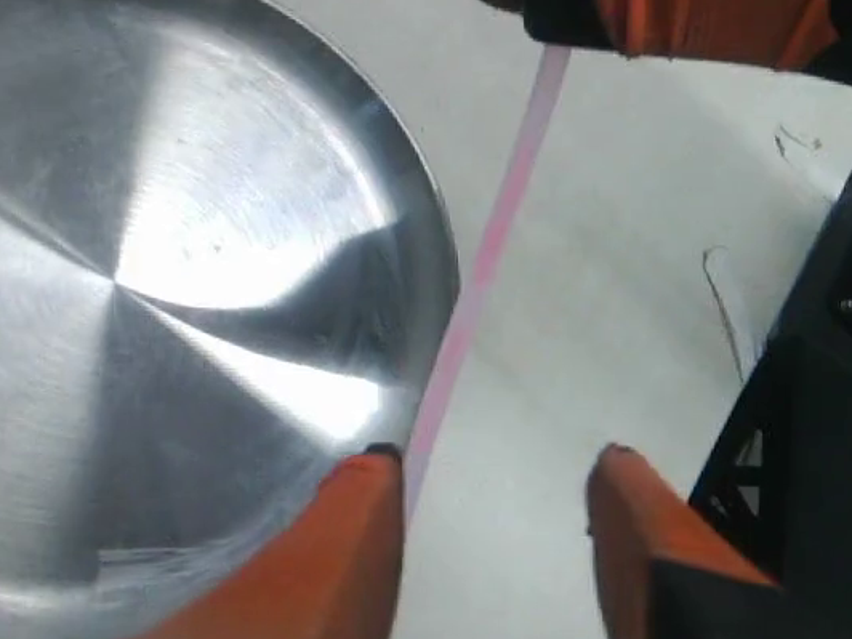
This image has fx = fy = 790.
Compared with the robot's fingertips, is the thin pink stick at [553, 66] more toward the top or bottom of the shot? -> Top.
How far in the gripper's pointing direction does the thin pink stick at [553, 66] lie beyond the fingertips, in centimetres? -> 31.2 centimetres.
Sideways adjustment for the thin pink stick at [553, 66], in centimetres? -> Right 2.7 centimetres.
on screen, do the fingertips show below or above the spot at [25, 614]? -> Above.
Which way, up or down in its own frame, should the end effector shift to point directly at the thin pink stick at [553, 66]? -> Up.
